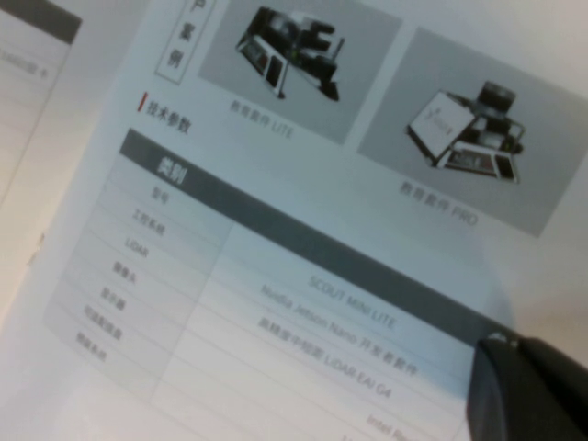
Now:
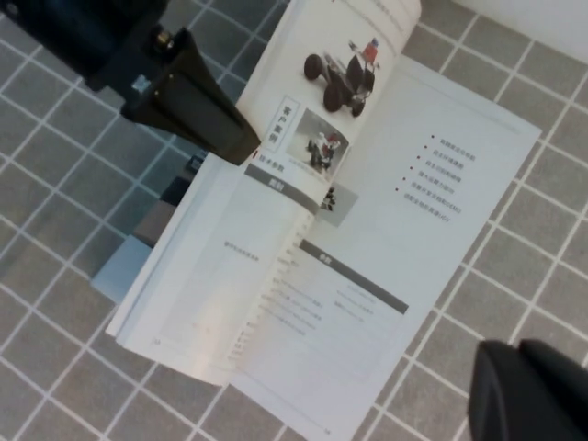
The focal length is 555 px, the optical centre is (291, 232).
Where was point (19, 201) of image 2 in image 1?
out of view
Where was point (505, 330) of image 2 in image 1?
out of view
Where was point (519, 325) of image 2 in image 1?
out of view
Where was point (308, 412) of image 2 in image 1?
out of view
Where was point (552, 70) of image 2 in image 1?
out of view
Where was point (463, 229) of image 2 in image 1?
out of view
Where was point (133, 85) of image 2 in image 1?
moved
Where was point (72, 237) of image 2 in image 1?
out of view
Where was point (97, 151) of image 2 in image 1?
out of view
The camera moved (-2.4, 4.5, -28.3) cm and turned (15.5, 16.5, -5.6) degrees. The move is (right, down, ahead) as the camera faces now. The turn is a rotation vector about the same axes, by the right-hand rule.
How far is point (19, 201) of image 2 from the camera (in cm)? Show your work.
In image 1: out of view, so can't triangulate
Estimated depth ≈ 42.1 cm
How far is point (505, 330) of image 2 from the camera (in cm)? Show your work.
In image 1: out of view, so can't triangulate
Estimated depth ≈ 39.3 cm
